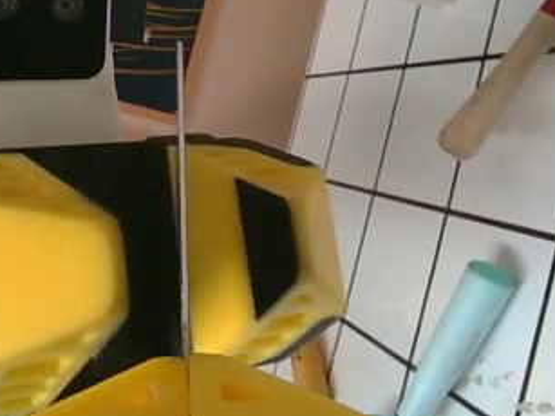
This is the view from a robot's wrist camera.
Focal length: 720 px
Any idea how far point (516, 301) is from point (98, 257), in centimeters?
around 32.5cm

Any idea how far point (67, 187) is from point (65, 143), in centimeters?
around 6.5cm

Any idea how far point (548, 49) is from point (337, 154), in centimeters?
around 25.4cm

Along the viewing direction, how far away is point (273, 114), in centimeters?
around 80.4cm

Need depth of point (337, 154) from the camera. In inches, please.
around 25.3in

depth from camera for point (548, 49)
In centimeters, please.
around 41.1cm

